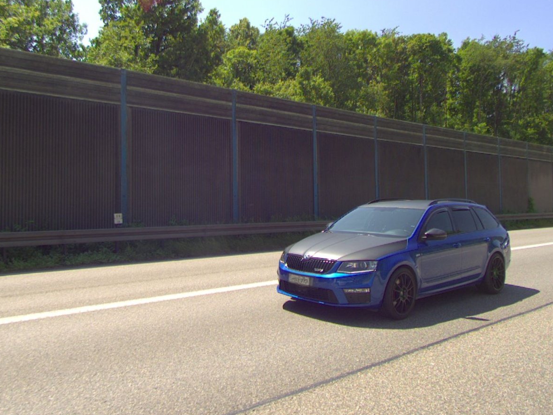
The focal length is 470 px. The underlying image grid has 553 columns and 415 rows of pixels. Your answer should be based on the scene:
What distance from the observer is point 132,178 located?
12855 millimetres

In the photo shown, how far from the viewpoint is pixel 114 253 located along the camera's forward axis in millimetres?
11226

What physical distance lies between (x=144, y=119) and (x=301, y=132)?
654cm

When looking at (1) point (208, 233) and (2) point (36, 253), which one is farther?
(1) point (208, 233)

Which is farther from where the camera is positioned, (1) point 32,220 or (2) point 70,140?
(2) point 70,140

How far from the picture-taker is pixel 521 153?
3123cm

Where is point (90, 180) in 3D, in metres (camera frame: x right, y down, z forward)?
(-4.98, -0.70, 11.98)

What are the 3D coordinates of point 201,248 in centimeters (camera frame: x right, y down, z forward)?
(-201, 106, 1236)

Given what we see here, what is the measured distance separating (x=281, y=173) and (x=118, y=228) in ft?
24.0

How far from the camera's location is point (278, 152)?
16.8 m

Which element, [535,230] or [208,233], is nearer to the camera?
[208,233]

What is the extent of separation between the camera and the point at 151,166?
13278mm

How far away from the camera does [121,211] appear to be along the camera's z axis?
12.6 m

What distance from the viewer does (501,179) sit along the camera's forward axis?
29090mm

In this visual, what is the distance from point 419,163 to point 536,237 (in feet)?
19.7

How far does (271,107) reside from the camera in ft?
55.0

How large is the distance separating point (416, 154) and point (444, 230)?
1715 centimetres

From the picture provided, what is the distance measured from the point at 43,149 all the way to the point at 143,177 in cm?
290

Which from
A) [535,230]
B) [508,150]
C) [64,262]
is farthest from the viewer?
[508,150]

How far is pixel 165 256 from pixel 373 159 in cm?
1198

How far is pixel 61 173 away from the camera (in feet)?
37.5

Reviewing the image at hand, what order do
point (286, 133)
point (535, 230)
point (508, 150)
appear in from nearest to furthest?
point (286, 133), point (535, 230), point (508, 150)

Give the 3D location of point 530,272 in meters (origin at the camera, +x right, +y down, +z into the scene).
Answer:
(4.96, 1.22, 10.11)
